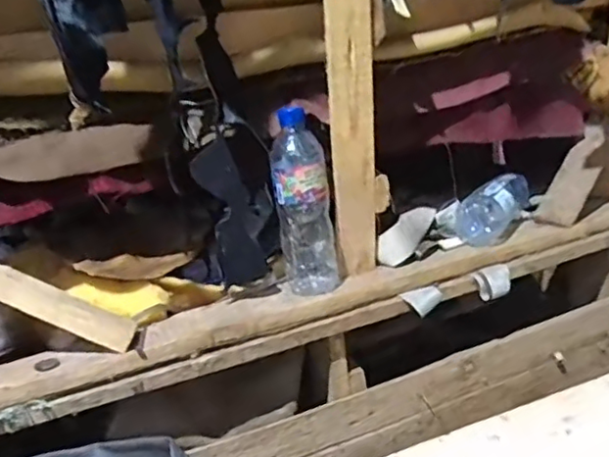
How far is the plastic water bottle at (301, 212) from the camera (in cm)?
75.3
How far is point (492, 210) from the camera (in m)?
0.893
